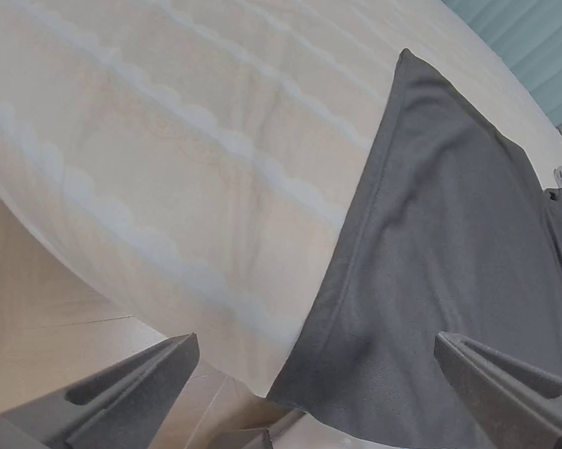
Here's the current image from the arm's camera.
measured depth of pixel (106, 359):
0.43 meters
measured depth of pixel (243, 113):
0.17 meters
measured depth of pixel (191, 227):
0.14 meters
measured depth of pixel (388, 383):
0.14 meters
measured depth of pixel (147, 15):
0.17 meters
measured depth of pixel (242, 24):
0.20 meters
